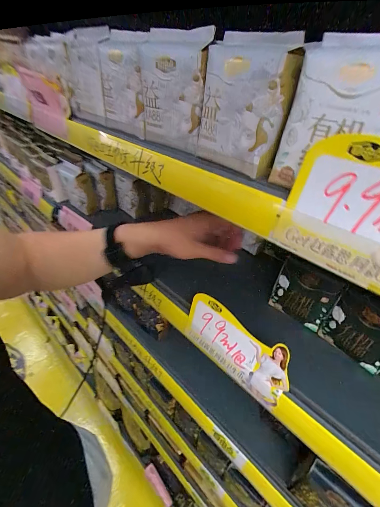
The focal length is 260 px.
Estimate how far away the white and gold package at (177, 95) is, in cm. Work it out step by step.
Opposite edges: (179, 29), (160, 143)
True size ≈ 13.3 cm
Size in pixels = √((179 - 160)² + (143 - 29)²) = 116 px
Depth = focal length × true size / size in pixels = 260 × 13.3 / 116 = 29.8 cm
